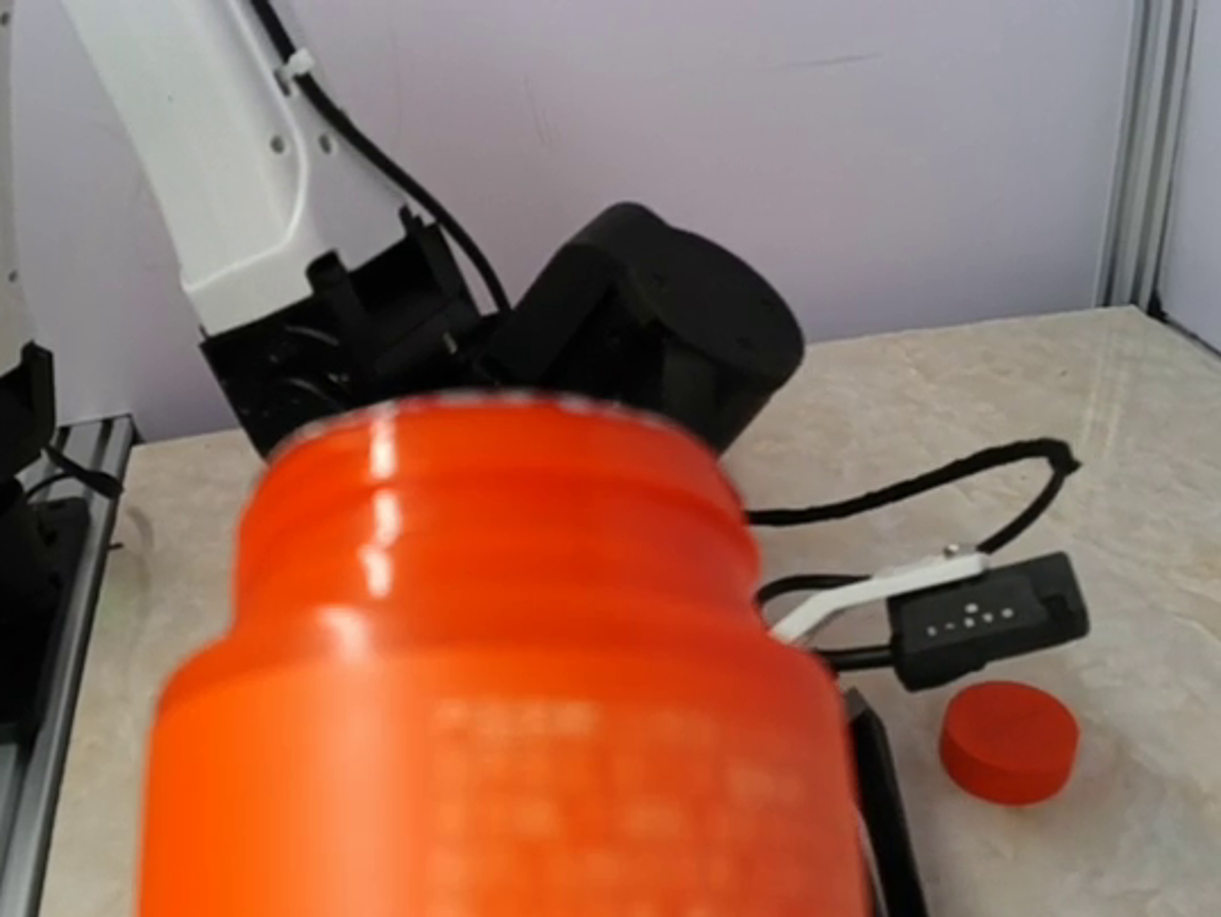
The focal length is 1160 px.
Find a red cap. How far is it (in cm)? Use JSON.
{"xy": [1011, 738], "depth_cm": 40.3}
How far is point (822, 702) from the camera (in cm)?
7.1
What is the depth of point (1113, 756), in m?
0.41
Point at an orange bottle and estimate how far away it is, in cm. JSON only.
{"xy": [502, 811], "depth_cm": 5.6}
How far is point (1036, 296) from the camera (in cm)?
81.9
